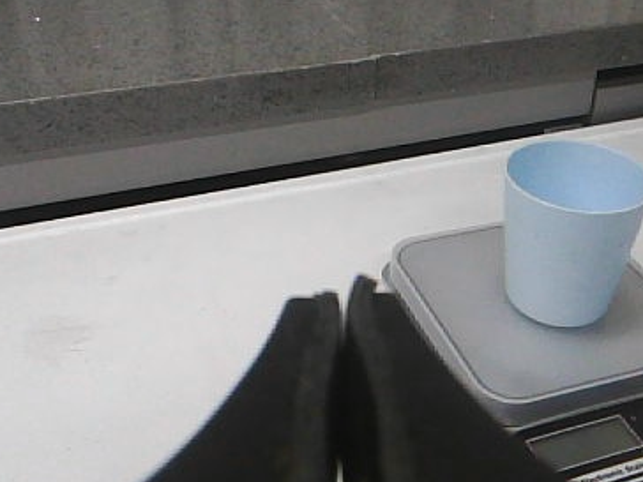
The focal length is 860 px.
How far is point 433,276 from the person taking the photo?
51.7 centimetres

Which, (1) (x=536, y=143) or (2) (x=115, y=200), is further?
(2) (x=115, y=200)

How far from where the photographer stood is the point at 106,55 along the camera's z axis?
0.641m

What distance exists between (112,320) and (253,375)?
0.460 m

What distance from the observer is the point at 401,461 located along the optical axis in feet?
0.260

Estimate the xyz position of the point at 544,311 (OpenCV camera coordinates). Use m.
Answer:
(0.121, 0.038, 0.472)

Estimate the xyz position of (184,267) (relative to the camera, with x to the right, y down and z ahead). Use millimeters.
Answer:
(-91, 17, 586)

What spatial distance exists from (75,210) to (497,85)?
1.137 ft

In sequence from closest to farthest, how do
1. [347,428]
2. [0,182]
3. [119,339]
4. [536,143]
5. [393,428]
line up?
[393,428] → [347,428] → [536,143] → [119,339] → [0,182]

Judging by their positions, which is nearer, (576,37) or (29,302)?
(29,302)

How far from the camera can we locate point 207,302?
21.86 inches

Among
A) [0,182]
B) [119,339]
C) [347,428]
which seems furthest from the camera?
[0,182]

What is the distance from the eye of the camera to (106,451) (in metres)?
0.458

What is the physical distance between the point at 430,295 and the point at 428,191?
0.588 feet

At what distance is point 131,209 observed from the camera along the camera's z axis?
2.116ft

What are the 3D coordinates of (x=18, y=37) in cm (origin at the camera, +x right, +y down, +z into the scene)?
(-23.6, -15.8, 67.0)

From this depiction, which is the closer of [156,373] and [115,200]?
[156,373]

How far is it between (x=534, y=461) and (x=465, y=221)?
56.2cm

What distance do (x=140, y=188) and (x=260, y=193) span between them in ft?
0.295

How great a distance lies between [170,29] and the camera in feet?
2.268

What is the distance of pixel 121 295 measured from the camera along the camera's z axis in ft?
1.842

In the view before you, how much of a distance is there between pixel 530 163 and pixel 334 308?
0.378m

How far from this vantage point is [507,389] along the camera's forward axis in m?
0.443
